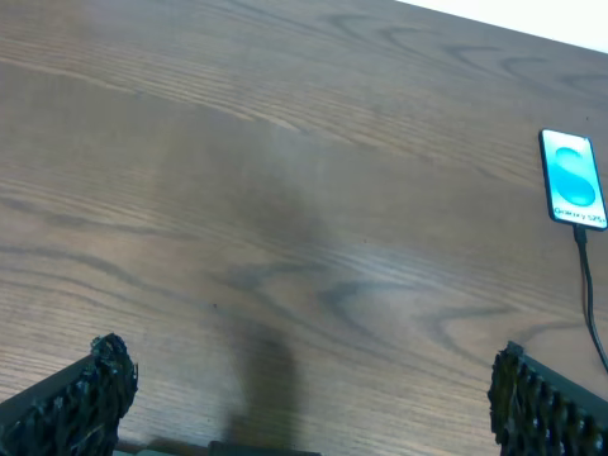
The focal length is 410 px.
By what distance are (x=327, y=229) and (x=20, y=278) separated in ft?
1.031

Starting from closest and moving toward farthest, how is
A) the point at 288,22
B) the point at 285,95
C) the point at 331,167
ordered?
the point at 331,167, the point at 285,95, the point at 288,22

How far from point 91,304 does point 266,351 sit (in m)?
0.175

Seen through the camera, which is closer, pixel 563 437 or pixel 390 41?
pixel 563 437

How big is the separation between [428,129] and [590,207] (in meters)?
0.234

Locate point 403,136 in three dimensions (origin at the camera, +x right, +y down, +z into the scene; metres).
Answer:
(0.135, -0.124, 0.555)

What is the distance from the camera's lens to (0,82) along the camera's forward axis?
1.688 feet

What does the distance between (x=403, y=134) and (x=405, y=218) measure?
0.133 metres

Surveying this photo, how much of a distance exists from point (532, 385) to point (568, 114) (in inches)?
26.91

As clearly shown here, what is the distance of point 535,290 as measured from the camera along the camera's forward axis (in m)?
0.464

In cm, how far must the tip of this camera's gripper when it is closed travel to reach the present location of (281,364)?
31.5

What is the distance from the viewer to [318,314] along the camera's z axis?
42.2cm

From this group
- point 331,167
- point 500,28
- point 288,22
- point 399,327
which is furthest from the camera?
point 500,28

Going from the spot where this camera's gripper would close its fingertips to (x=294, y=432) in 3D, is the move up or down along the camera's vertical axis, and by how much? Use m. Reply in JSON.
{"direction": "down", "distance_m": 0.150}

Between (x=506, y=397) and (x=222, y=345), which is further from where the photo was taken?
(x=222, y=345)

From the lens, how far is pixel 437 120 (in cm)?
57.7

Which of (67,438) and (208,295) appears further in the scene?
(208,295)

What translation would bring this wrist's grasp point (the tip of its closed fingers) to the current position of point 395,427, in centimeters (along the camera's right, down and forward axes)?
(8.4, 15.2, 28.3)

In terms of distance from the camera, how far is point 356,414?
0.380m

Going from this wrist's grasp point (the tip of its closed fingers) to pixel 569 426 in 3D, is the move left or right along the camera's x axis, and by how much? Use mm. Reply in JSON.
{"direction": "right", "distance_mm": 44}

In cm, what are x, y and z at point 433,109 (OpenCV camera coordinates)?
(18.7, -17.1, 58.8)

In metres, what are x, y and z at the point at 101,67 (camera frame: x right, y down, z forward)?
(-0.268, -0.213, 0.549)

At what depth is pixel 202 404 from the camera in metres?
0.370

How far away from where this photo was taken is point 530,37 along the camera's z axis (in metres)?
0.706

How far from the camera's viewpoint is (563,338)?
17.29 inches

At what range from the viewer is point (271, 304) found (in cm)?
42.1

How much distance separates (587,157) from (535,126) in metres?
0.083
